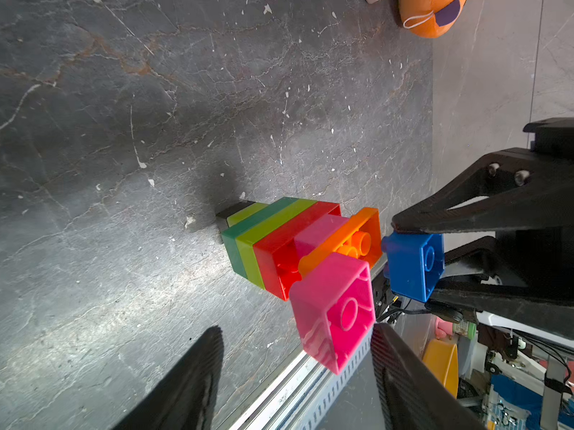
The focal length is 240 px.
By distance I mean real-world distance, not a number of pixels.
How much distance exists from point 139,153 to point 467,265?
22.9 cm

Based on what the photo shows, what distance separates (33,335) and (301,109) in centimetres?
26.7

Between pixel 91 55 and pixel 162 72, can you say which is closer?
pixel 91 55

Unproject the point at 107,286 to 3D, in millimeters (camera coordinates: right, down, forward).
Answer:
(-118, 44, 167)

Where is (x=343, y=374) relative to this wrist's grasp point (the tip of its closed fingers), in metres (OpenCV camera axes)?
(0.086, 0.192, 0.295)

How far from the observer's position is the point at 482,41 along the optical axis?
51.4 cm

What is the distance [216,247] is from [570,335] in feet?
0.730

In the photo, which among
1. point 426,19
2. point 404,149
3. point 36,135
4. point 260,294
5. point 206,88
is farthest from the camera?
point 404,149

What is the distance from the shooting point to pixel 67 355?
0.158m

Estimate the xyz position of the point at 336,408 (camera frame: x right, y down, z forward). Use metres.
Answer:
(0.079, 0.284, 0.387)

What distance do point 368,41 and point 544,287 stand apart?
1.185 ft

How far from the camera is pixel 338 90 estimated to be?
0.308 meters

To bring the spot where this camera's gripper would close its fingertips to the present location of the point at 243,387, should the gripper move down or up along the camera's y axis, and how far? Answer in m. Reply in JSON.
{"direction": "down", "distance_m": 0.117}

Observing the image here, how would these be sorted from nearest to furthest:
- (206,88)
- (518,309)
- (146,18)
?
(518,309), (146,18), (206,88)

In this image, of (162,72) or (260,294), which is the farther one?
(260,294)

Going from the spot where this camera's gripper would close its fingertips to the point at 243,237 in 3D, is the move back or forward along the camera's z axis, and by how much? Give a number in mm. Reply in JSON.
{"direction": "forward", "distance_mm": 56}

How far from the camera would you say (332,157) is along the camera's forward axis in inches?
12.27

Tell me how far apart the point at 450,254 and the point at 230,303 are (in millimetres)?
186

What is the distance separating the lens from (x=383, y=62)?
0.380 meters

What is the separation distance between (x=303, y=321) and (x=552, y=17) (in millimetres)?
738

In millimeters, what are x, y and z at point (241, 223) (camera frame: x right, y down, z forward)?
(-31, 5, 172)

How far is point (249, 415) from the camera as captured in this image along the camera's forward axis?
26.4 centimetres

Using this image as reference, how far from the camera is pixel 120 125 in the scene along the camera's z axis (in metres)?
0.161

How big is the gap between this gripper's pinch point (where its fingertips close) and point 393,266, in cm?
6.6

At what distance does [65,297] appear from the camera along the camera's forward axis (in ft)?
0.504

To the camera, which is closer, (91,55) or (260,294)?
(91,55)

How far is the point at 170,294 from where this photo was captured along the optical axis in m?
0.195
